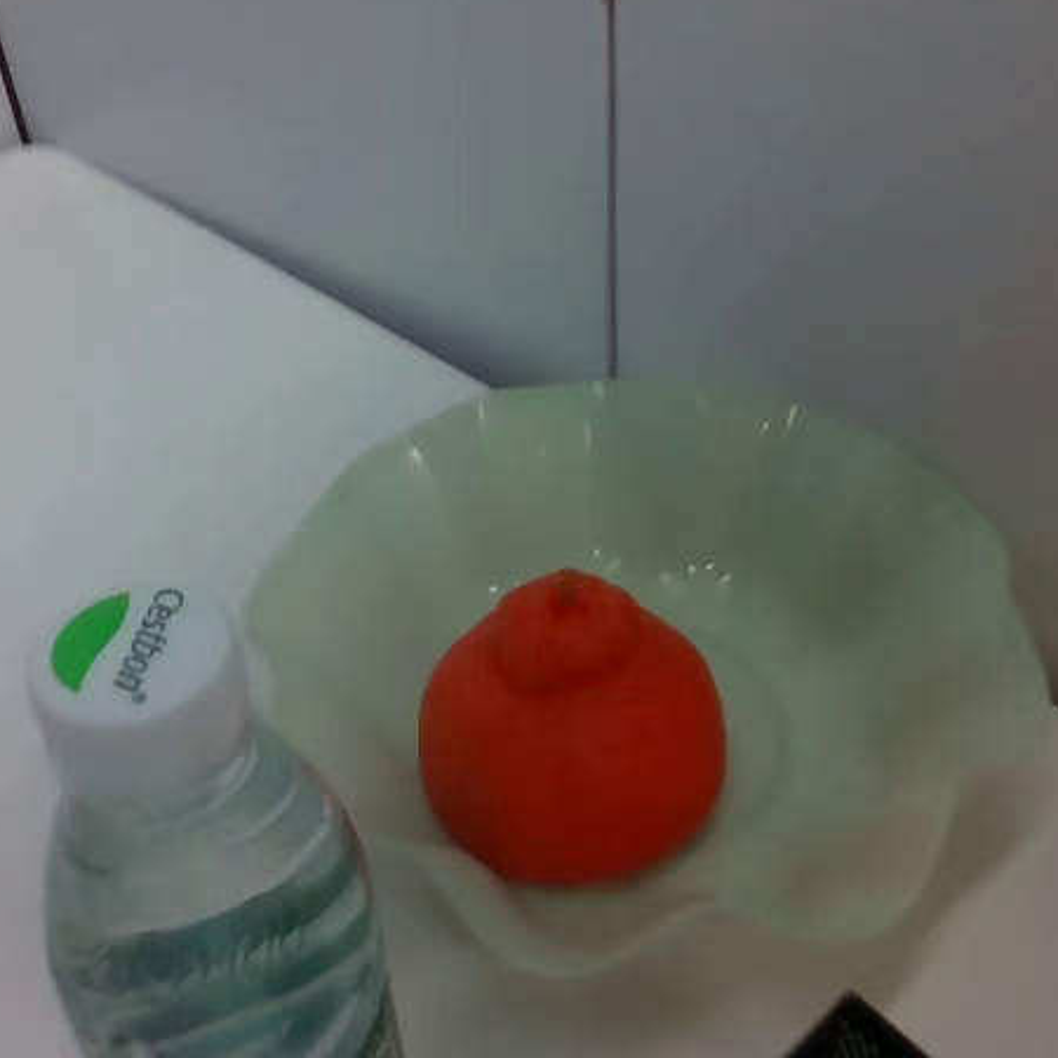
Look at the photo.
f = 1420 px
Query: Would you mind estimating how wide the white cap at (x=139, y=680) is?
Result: 3.3 centimetres.
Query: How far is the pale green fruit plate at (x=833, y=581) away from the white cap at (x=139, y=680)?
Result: 27.4 centimetres.
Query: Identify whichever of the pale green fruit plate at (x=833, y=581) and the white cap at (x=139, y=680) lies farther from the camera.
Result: The pale green fruit plate.
